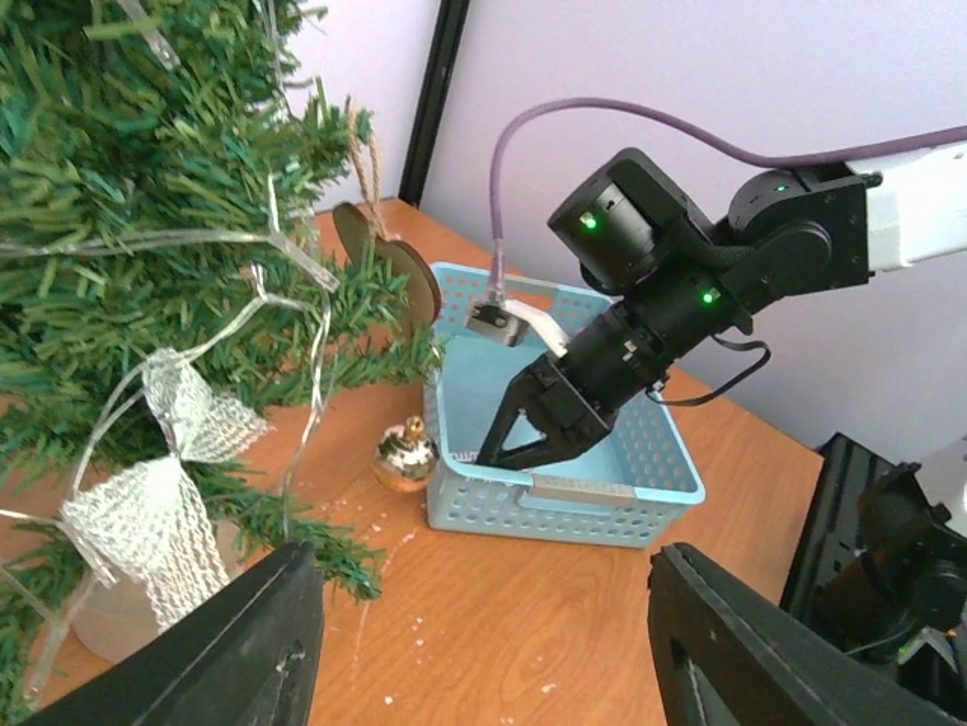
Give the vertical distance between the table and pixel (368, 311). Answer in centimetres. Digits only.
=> 23.3
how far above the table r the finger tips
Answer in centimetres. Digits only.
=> 29.1
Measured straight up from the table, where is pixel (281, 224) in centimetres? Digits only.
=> 28.0
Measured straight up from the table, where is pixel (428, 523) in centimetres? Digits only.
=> 0.0
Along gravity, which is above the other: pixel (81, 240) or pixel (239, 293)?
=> pixel (81, 240)
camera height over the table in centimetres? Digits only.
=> 37.3
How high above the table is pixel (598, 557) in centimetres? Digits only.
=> 0.0
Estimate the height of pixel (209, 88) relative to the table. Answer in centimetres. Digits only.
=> 31.1
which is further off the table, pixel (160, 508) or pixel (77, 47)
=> pixel (77, 47)
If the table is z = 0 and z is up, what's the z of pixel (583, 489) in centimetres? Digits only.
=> 7.8
